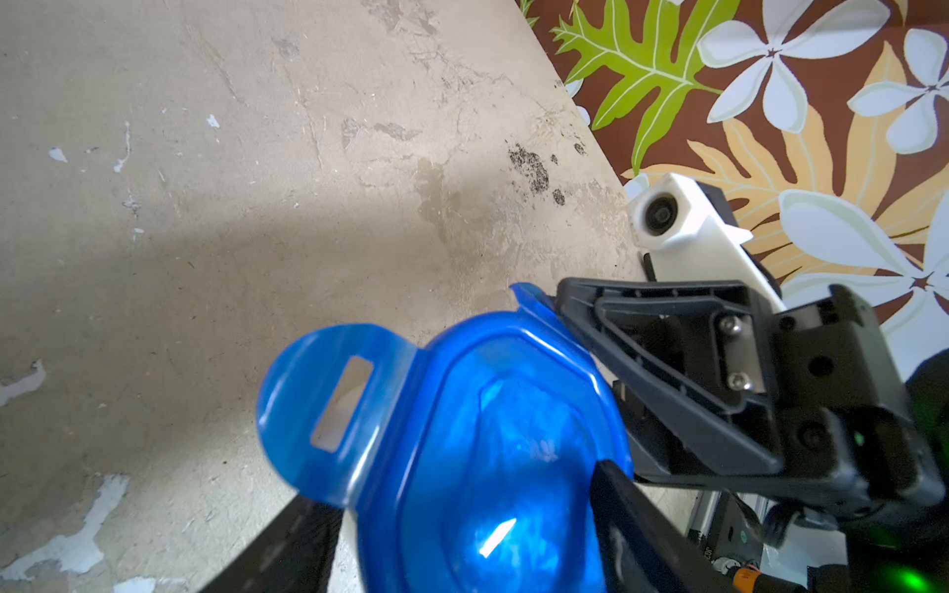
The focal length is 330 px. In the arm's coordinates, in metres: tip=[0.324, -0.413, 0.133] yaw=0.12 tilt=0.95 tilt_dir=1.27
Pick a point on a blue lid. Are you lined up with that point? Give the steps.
Blue lid: at (486, 423)
Going straight down, the gripper lands at: (472, 481)
Gap right in the picture ≈ -0.006 m, ignoring height (the point only appears right of the landing spot because of the viewpoint)
Gap up in the picture ≈ 0.014 m
Picture right, in the arm's axes = (cos(yaw), sin(yaw)) = (cos(0.12), sin(0.12)) = (0.993, 0.120)
Picture up, in the arm's axes = (-sin(yaw), cos(yaw)) = (-0.120, 0.993)
Move = gap right * picture right + gap up * picture up = -0.006 * (0.993, 0.120) + 0.014 * (-0.120, 0.993) = (-0.008, 0.013) m
New position = tip + move = (0.324, -0.413) + (-0.008, 0.013) = (0.316, -0.400) m
Distance to move = sqrt((-0.008)^2 + 0.013^2) = 0.015 m
Lined up (within 0.02 m)? 0.015 < 0.02, so yes
